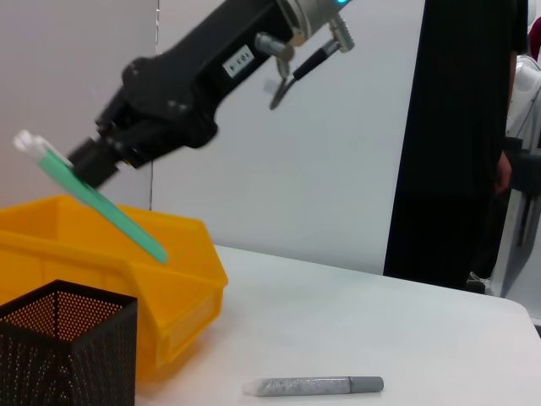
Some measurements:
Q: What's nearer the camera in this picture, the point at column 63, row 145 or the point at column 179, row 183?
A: The point at column 63, row 145, by the look of it.
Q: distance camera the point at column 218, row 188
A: Approximately 843 millimeters.
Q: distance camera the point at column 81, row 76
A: That's 664 millimeters.
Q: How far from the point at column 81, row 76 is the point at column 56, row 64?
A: About 48 millimeters apart.
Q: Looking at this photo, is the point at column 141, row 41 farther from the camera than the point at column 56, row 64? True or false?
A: True
